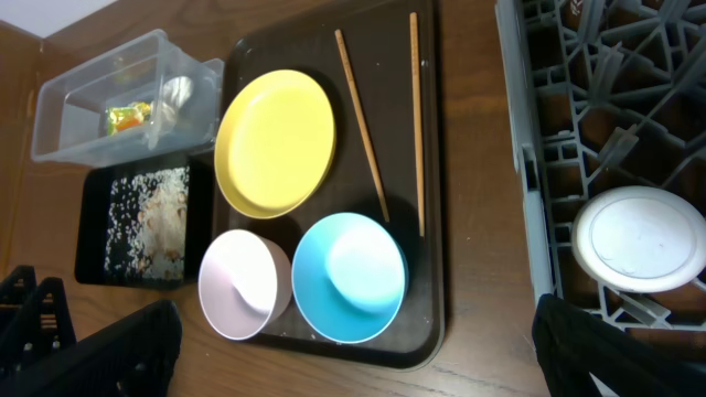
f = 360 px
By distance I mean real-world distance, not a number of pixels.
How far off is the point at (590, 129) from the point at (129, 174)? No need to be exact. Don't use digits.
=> Six hundred forty-four millimetres.
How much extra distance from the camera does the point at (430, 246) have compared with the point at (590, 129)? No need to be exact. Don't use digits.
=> Fifty-six millimetres.
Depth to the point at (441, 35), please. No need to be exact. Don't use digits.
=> Three hundred sixty-seven millimetres.
